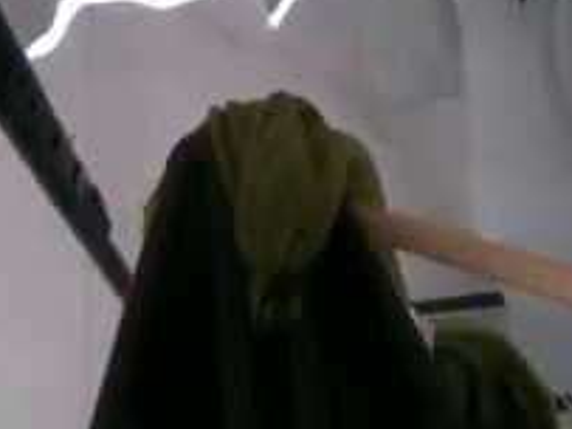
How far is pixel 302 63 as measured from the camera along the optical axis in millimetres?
1445

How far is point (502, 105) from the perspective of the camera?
2.208 feet

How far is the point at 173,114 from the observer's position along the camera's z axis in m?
1.424

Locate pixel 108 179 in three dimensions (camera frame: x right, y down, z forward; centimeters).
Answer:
(-27.4, -5.4, 138.1)

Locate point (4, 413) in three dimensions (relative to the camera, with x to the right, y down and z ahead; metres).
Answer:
(-0.385, 0.273, 1.215)

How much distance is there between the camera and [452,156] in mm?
1340

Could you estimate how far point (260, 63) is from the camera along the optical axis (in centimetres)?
145.3

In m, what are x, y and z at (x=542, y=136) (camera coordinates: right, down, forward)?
(0.178, -0.055, 0.670)

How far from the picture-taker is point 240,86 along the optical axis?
1429 millimetres

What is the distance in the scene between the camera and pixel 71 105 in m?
1.444

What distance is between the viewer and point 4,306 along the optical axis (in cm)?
128.2

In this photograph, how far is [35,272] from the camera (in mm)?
1300
